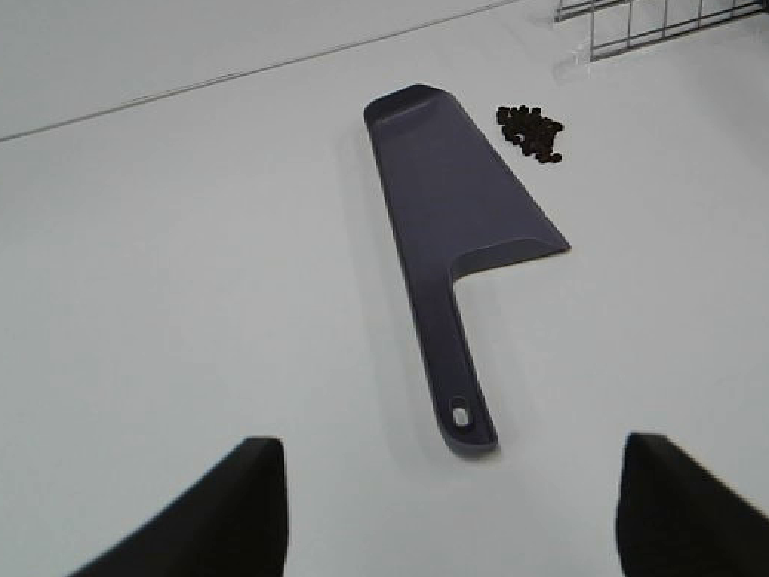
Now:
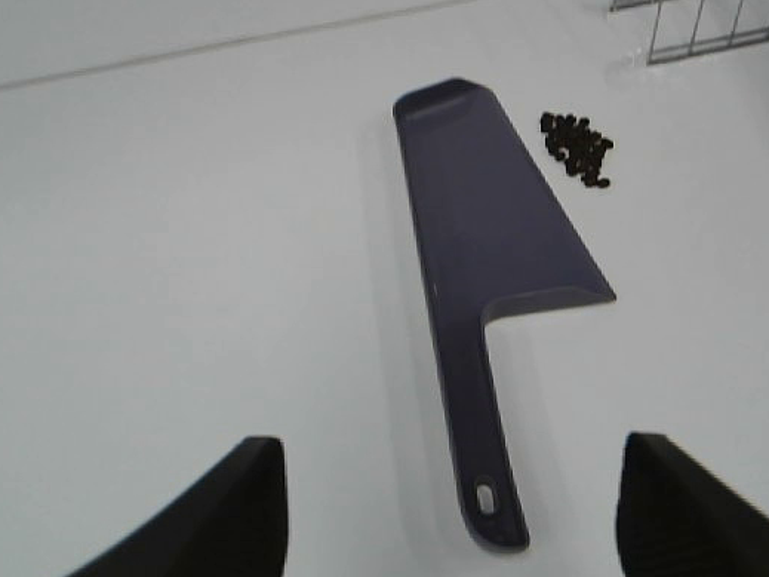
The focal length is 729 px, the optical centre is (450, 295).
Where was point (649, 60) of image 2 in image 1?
[592, 56]
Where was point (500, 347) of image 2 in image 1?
[468, 298]
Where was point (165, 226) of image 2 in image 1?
[166, 229]
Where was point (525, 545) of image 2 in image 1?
[496, 451]
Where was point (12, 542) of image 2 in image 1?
[39, 491]
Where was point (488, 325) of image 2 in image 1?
[456, 281]
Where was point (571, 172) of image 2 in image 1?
[526, 152]
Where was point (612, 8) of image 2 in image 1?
[557, 18]
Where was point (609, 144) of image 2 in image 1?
[559, 127]
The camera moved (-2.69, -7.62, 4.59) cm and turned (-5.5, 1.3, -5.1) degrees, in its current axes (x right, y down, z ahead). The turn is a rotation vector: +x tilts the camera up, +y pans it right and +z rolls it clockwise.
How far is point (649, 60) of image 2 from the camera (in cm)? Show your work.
Same point in image 1: (592, 56)
Lens distortion: small
Without the rotation = (592, 56) rotated by (5.5, -1.3, 5.1) degrees = (604, -9)
Disparity in y = -9 − 60 = -69 px
Pixels from centre = -9 − 295 = -304 px
Depth = (focal length × move down − pixels from centre × move ahead) / disparity = (729 × (-7.62) − (-304) × 4.59) / (-69) = (-5554.98 − (-1395.36)) / (-69) = -4159.62 / (-69) = 60.3 cm
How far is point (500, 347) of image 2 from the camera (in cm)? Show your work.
Same point in image 1: (468, 298)
Lens distortion: small
Without the rotation = (468, 298) rotated by (5.5, -1.3, 5.1) degrees = (454, 229)
Disparity in y = 229 − 347 = -118 px
Pixels from centre = 229 − 295 = -66 px
Depth = (focal length × move down − pixels from centre × move ahead) / disparity = (729 × (-7.62) − (-66) × 4.59) / (-118) = (-5554.98 − (-302.94)) / (-118) = -5252.04 / (-118) = 44.5 cm
